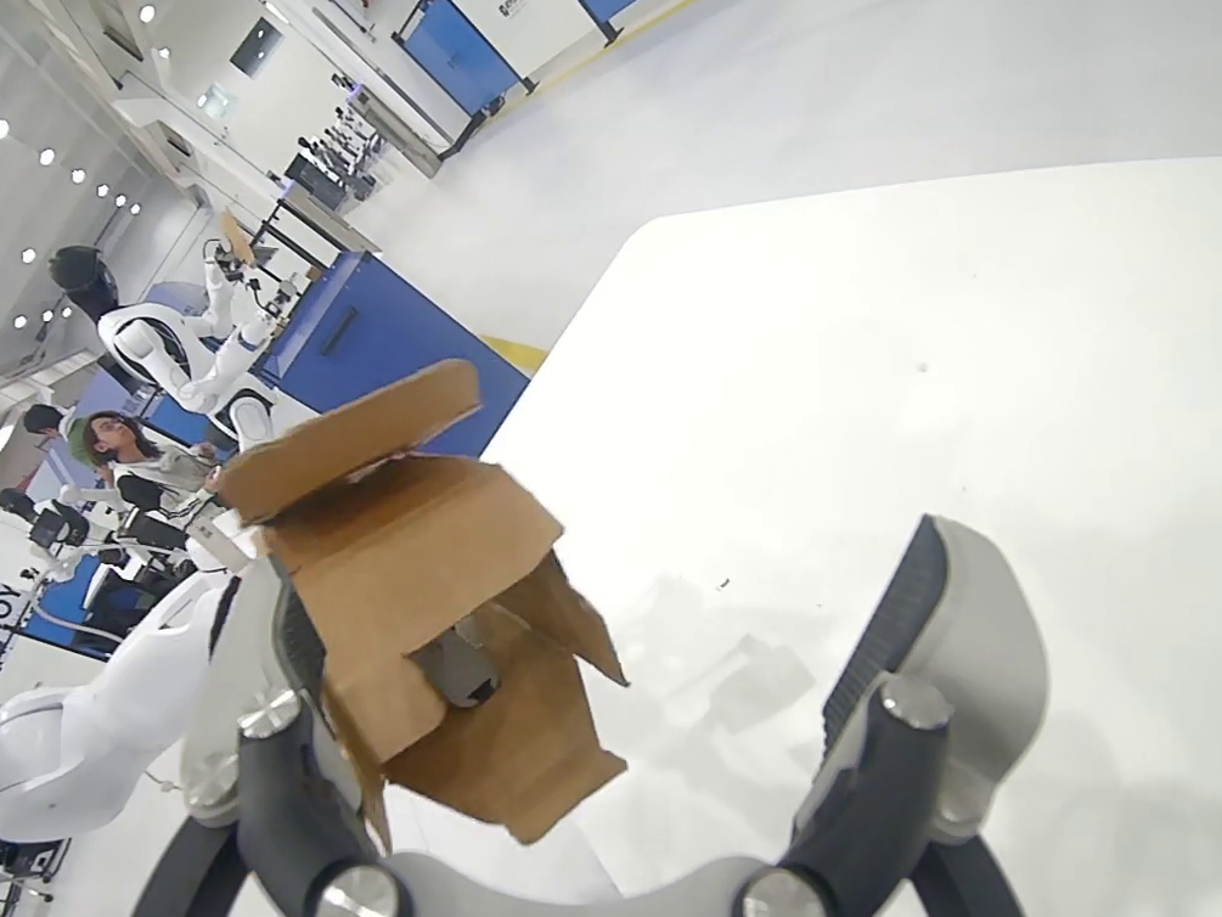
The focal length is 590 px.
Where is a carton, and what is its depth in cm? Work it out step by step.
Pixel: (394, 544)
Edges: (346, 406), (537, 838)
Span in the image = sqrt((537 - 346)^2 + (838 - 406)^2) = 472 px
Physical span ≈ 14.7 cm
Depth = focal length * physical span / span in the image = 590 * 14.7 / 472 = 18.4 cm
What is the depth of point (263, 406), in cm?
233.1
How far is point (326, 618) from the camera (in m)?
0.157
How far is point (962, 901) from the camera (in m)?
0.072
